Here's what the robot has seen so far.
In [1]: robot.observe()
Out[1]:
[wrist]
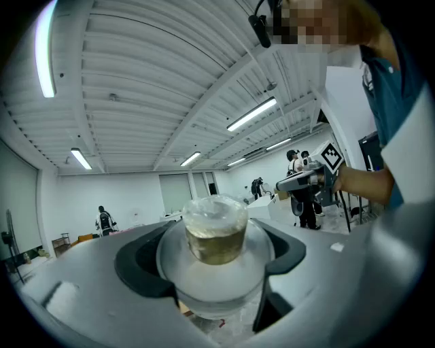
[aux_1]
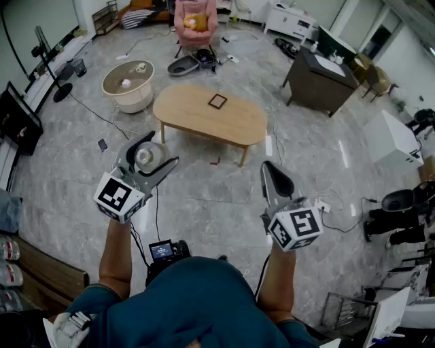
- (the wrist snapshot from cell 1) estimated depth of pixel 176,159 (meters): 3.38
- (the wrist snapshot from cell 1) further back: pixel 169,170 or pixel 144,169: pixel 169,170
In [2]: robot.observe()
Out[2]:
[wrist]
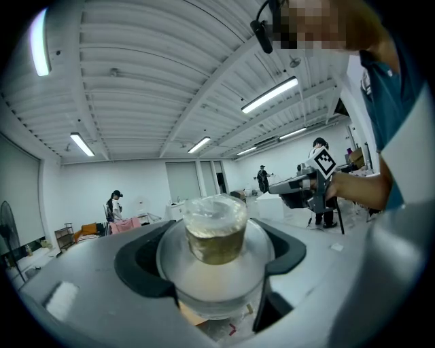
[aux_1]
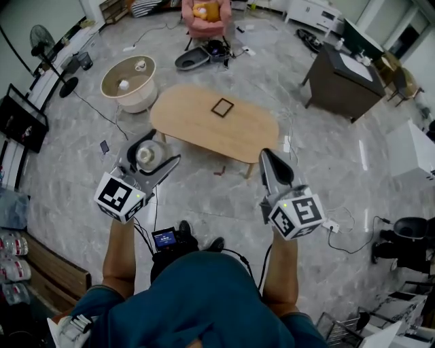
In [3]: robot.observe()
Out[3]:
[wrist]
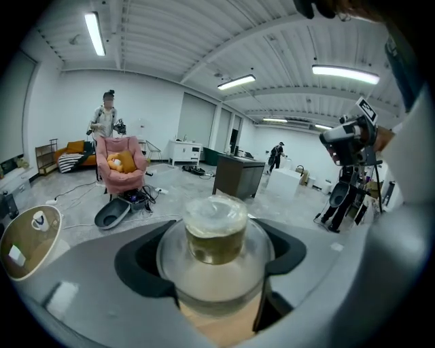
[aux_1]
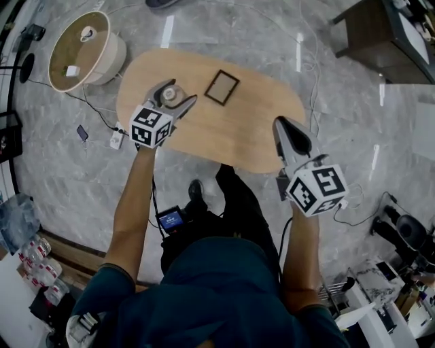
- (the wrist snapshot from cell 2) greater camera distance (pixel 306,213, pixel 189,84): pixel 306,213
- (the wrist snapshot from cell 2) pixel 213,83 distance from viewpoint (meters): 1.25
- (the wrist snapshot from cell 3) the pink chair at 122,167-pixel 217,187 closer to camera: pink chair at 122,167
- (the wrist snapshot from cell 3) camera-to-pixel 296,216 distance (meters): 1.58
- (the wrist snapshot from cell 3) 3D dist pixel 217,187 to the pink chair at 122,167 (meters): 1.43
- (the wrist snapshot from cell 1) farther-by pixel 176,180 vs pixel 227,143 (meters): 1.30
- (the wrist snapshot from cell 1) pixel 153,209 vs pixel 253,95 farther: pixel 153,209
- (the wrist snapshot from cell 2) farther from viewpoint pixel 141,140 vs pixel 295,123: pixel 295,123
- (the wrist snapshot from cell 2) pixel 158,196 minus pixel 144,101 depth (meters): 2.27
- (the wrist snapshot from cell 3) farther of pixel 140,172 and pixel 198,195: pixel 198,195
